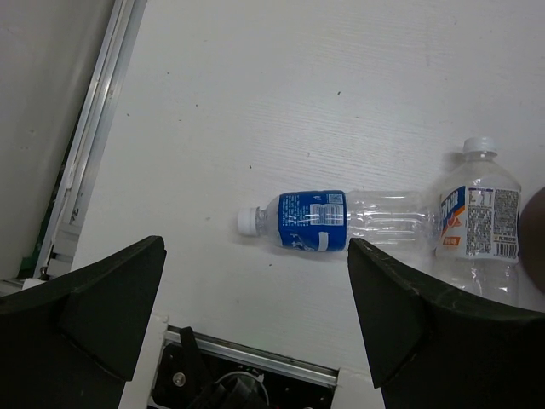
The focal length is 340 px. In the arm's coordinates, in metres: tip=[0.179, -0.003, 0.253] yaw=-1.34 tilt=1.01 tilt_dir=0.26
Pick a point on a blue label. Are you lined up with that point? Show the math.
Blue label: at (311, 216)
Going straight down, the gripper lands at: (272, 247)
Gap right in the picture ≈ 0.041 m
Gap up in the picture ≈ 0.029 m
Picture right, in the arm's axes = (cos(yaw), sin(yaw)) = (cos(-1.34), sin(-1.34)) = (0.229, -0.973)
Picture up, in the arm's axes = (-sin(yaw), cos(yaw)) = (0.973, 0.229)
Move = gap right × picture right + gap up × picture up = 0.041 × (0.229, -0.973) + 0.029 × (0.973, 0.229) = (0.038, -0.033) m
Target = tip + move = (0.179, -0.003) + (0.038, -0.033) = (0.217, -0.036) m
Distance to move = √(0.038² + (-0.033)²) = 0.050 m
Lined up (within 0.02 m)? 0.050 ≥ 0.02, so no
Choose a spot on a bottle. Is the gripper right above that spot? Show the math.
Bottle: at (478, 246)
Going straight down, the gripper lands at: (272, 247)
Gap right in the picture ≈ 0.200 m
Gap up in the picture ≈ 0.000 m
Picture right, in the arm's axes = (cos(yaw), sin(yaw)) = (cos(-1.34), sin(-1.34)) = (0.229, -0.973)
Picture up, in the arm's axes = (-sin(yaw), cos(yaw)) = (0.973, 0.229)
Move = gap right × picture right + gap up × picture up = 0.200 × (0.229, -0.973) + 0.000 × (0.973, 0.229) = (0.046, -0.195) m
Target = tip + move = (0.179, -0.003) + (0.046, -0.195) = (0.225, -0.198) m
Distance to move = √(0.046² + (-0.195)²) = 0.200 m
Lined up (within 0.02 m)? 0.200 ≥ 0.02, so no
